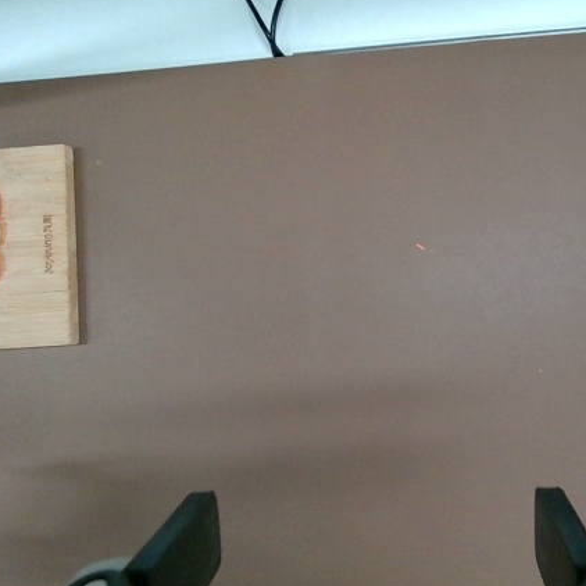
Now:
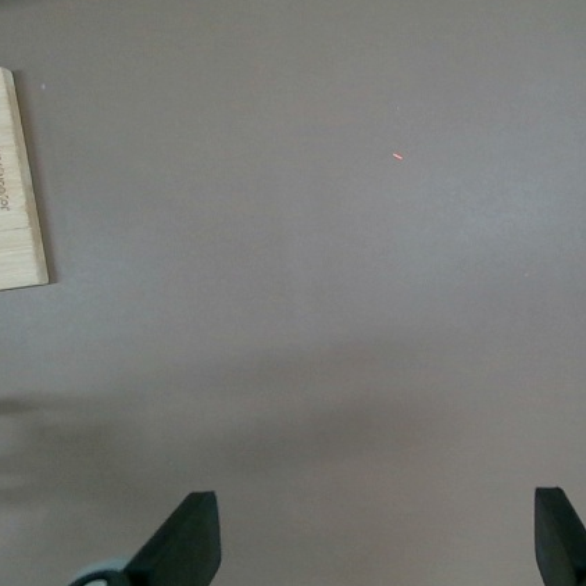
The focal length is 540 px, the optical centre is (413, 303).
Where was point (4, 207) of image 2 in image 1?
[48, 270]
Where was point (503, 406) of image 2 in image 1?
[509, 501]
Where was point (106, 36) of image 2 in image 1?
[160, 121]
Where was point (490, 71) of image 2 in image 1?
[515, 172]
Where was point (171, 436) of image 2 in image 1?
[177, 505]
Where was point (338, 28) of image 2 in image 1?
[373, 125]
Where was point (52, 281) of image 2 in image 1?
[82, 342]
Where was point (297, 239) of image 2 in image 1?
[318, 319]
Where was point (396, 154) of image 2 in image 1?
[419, 245]
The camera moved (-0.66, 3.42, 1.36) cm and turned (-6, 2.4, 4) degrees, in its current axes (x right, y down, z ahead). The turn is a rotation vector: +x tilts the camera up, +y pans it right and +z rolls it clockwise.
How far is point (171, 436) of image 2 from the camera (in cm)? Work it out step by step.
Same point in image 1: (177, 505)
Lens distortion: small
Without the rotation = (177, 505) rotated by (6, -2.4, -4) degrees = (171, 462)
Disparity in y = 462 - 436 = 26 px
Pixels from centre = 462 - 303 = 159 px
Depth = (focal length * move down - pixels from centre * move ahead) / disparity = (540 * 3.42 - 159 * 1.36) / 26 = (1846.8 - 216.24) / 26 = 1630.56 / 26 = 62.7 cm
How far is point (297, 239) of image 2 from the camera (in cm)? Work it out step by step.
Same point in image 1: (318, 319)
Lens distortion: small
Without the rotation = (318, 319) rotated by (6, -2.4, -4) degrees = (294, 270)
Disparity in y = 270 - 239 = 31 px
Pixels from centre = 270 - 303 = -33 px
Depth = (focal length * move down - pixels from centre * move ahead) / disparity = (540 * 3.42 - (-33) * 1.36) / 31 = (1846.8 - (-44.88)) / 31 = 1891.68 / 31 = 61.0 cm
